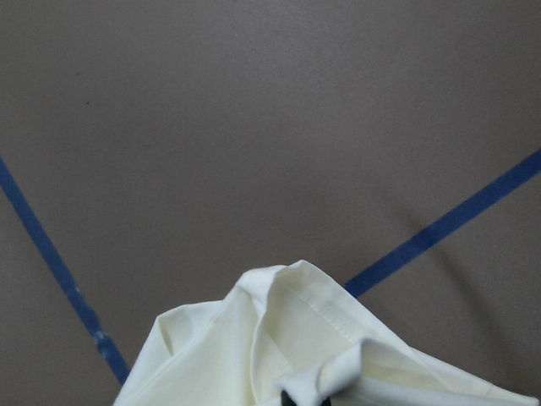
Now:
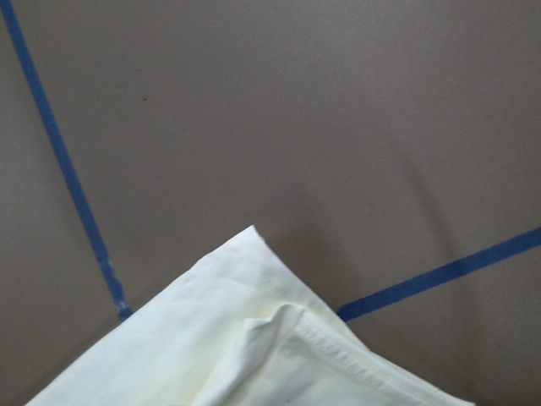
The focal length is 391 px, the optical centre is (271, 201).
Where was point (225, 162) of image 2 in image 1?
[187, 150]
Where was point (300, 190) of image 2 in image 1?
[274, 163]
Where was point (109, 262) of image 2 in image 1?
[77, 289]
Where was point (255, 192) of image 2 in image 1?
[226, 175]
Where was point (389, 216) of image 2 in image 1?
[377, 170]
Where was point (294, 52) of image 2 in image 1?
[239, 20]
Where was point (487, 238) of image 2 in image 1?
[488, 169]
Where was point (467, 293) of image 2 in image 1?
[482, 235]
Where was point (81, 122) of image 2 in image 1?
[23, 141]
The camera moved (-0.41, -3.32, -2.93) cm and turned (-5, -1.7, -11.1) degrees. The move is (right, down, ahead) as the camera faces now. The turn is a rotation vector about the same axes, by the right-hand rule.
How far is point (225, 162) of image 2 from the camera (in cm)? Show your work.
Match in image 1: (187, 150)
Lens distortion: small
With the camera's turn undone = (187, 150) rotated by (5, 1.7, 11.1) degrees = (212, 101)
Parallax in y = 101 - 162 = -61 px
Pixels from centre = 101 - 201 = -100 px
Depth = (focal length * move down - pixels from centre * move ahead) / parallax = (391 * (-3.32) - (-100) * (-2.93)) / (-61) = (-1298.12 - 293) / (-61) = -1591.12 / (-61) = 26.1 cm
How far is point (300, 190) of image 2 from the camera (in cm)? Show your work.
Match in image 1: (274, 163)
Lens distortion: small
With the camera's turn undone = (274, 163) rotated by (5, 1.7, 11.1) degrees = (296, 131)
Parallax in y = 131 - 190 = -59 px
Pixels from centre = 131 - 201 = -70 px
Depth = (focal length * move down - pixels from centre * move ahead) / parallax = (391 * (-3.32) - (-70) * (-2.93)) / (-59) = (-1298.12 - 205.1) / (-59) = -1503.22 / (-59) = 25.5 cm
